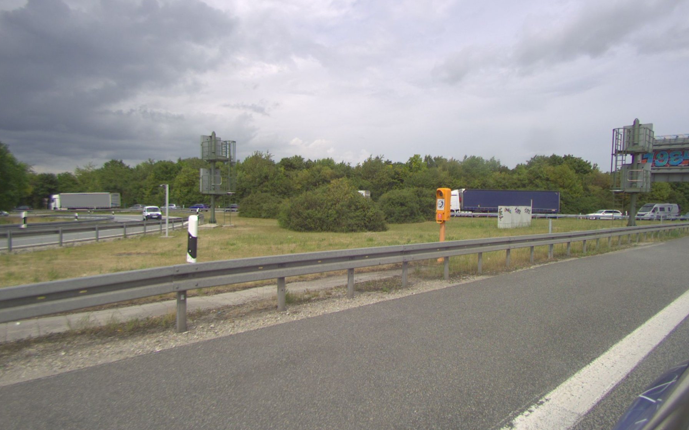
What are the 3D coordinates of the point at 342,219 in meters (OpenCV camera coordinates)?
(-0.15, 0.31, 24.30)

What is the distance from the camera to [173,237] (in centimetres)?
1804

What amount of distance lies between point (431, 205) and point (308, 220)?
22.0 meters

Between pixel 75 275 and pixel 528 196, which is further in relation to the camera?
pixel 528 196

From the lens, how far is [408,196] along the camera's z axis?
126 feet

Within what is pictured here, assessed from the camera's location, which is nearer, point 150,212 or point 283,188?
point 150,212

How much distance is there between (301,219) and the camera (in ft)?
79.2

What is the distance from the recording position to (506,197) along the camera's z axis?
5370cm

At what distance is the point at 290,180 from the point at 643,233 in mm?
62328

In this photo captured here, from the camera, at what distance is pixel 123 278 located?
8109 mm

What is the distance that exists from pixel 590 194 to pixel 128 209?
8301 centimetres

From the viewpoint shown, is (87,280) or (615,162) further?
(615,162)

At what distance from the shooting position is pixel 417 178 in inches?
2439

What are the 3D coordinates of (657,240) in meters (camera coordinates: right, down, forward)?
(13.97, 1.11, 16.96)

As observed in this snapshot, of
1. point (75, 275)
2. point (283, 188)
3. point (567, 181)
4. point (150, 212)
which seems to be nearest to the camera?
point (75, 275)

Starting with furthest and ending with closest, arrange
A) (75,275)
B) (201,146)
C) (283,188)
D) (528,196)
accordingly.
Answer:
(283,188) → (528,196) → (201,146) → (75,275)

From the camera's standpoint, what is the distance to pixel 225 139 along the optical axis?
84.6 ft

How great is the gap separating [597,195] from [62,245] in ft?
232

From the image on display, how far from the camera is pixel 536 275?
809 cm

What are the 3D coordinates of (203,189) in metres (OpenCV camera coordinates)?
(-9.84, -1.74, 26.59)

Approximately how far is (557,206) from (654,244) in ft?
137

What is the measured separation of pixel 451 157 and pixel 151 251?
62.0m

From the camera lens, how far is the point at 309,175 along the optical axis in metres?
73.5
